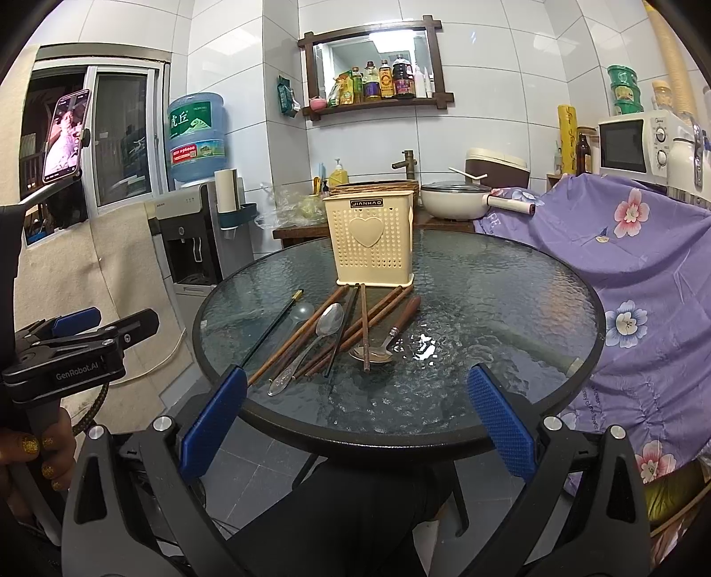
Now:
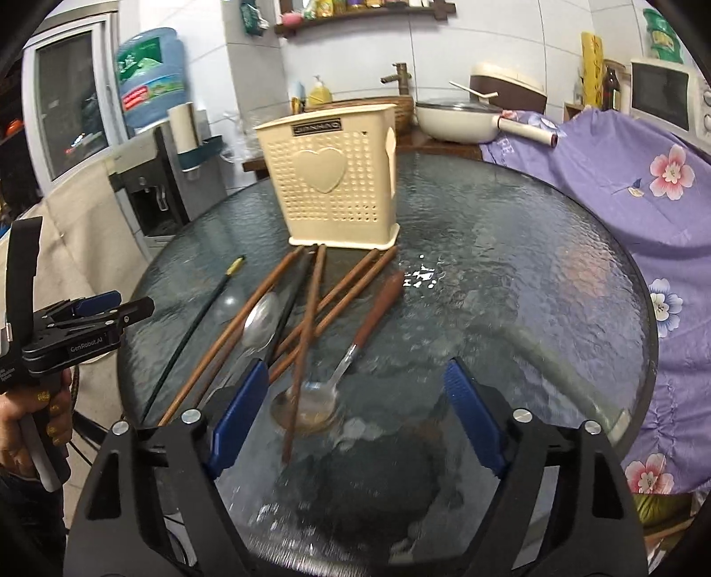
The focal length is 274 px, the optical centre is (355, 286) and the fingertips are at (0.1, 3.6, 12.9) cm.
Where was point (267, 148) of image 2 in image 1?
[331, 214]
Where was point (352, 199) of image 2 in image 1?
[385, 252]
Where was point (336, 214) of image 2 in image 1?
[374, 262]
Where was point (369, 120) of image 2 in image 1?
[400, 201]
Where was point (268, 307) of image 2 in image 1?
[336, 310]
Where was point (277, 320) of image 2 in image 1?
[343, 318]
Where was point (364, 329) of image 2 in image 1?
[401, 322]
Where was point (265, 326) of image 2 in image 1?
[337, 319]
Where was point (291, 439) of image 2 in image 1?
[369, 362]
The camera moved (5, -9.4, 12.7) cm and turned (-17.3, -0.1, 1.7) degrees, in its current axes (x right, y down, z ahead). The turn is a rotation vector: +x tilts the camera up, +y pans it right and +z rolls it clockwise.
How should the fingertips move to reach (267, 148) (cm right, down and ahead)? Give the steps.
Match in image 1: (331, 214)
Lens distortion: too large to triangulate
Depth by eye ~ 25.6 cm
Right of the camera ~ -9.4 cm
Down from the camera ~ -14.9 cm
From the fingertips = (right, down, depth) - fingertips = (-9.4, -14.9, 25.6) - (0.1, 3.6, 12.9) = (-9.5, -18.5, 12.7) cm
Between the fingers? no
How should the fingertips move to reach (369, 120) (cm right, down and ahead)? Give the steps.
Match in image 1: (400, 201)
Lens distortion: too large to triangulate
Depth by eye ~ 21.2 cm
Right of the camera ~ 1.2 cm
Down from the camera ~ -14.8 cm
From the fingertips = (right, down, depth) - fingertips = (1.2, -14.8, 21.2) - (0.1, 3.6, 12.9) = (1.1, -18.4, 8.3) cm
Between the fingers? no
